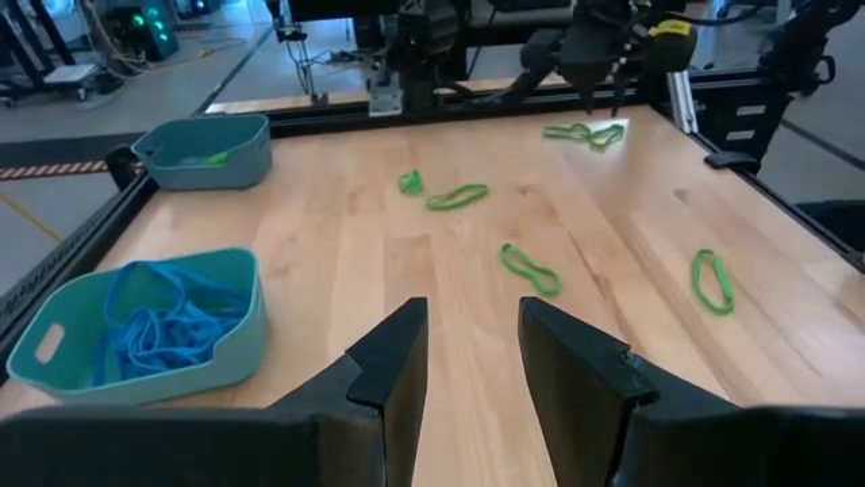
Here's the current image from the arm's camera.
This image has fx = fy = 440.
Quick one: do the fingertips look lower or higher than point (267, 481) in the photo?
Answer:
higher
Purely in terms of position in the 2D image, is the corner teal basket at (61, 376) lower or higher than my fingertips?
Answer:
lower
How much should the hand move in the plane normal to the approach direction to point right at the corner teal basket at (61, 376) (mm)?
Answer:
278 mm to the left / 137 mm down
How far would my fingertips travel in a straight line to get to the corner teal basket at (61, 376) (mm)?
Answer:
350 mm
